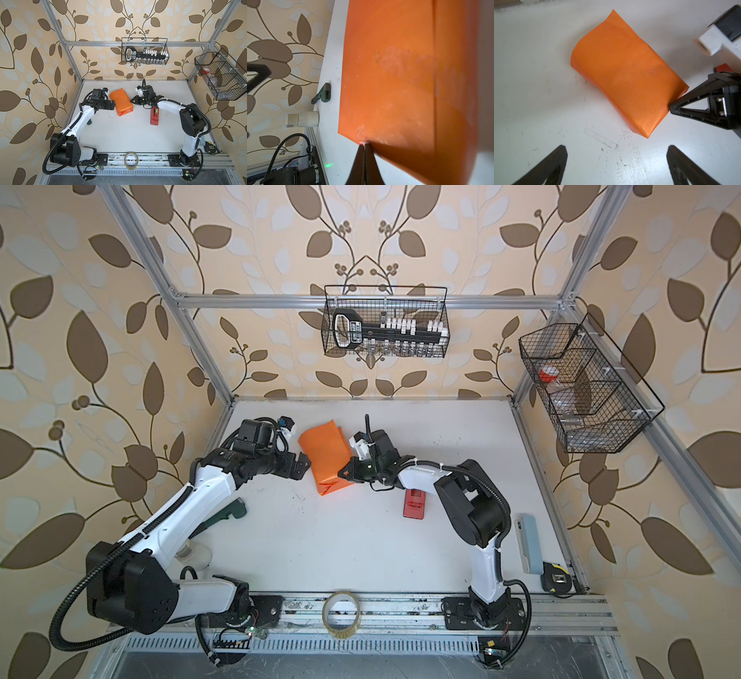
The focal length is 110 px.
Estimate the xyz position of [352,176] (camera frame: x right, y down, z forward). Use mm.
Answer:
(-11, 47, 63)

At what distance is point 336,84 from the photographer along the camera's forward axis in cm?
34.5

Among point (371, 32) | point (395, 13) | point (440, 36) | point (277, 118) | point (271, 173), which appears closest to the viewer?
point (440, 36)

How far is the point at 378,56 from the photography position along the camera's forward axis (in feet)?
0.309

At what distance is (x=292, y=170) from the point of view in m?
0.329

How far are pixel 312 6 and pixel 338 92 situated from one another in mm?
394

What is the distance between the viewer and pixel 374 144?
100 mm

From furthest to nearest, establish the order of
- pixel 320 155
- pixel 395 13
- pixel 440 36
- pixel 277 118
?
pixel 277 118
pixel 320 155
pixel 395 13
pixel 440 36

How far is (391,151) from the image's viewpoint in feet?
0.293

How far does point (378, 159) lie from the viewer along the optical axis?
7.5cm

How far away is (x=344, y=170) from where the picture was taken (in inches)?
10.68

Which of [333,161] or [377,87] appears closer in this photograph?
[377,87]

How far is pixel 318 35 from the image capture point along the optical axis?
0.487m

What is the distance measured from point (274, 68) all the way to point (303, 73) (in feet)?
0.371

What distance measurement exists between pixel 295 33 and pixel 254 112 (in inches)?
14.97

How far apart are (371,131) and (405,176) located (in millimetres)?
100

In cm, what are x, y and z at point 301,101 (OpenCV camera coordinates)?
(-38.2, 4.7, 55.6)

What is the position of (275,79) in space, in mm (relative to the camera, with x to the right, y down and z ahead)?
(-433, -57, 447)

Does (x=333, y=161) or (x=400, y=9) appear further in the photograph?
(x=333, y=161)

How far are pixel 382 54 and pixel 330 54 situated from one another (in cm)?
37.8

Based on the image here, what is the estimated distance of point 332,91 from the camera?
0.364m

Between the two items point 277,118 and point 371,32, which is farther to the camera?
point 277,118

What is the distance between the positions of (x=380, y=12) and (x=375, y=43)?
0.084 feet
